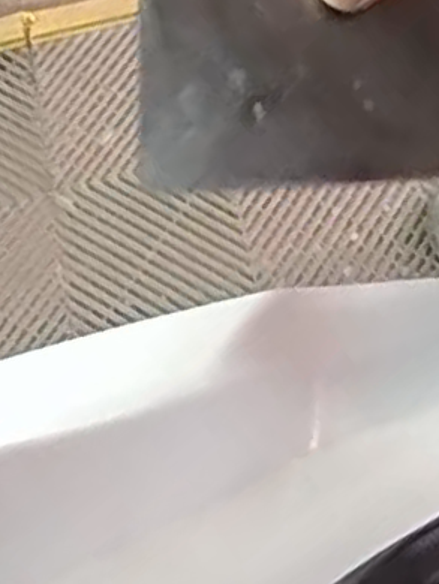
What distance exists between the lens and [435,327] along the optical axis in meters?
0.34

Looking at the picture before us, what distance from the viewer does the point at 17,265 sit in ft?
3.52

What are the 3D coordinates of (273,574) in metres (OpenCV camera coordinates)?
(0.013, 0.067, 0.237)

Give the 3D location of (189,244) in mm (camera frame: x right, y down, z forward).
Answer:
(-31, -51, 1055)

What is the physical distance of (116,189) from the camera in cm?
108.9

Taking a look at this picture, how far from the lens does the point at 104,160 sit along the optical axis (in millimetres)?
1104

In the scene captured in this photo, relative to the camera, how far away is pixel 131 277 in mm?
1044

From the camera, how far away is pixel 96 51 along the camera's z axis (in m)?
1.17

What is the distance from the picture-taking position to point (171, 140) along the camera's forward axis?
0.810 ft

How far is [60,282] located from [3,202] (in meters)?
0.13

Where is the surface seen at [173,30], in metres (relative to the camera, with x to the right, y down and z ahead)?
(-0.012, -0.067, 0.249)

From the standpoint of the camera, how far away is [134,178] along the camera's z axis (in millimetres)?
1087

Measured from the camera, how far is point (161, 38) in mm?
248

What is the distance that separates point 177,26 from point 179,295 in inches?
31.11
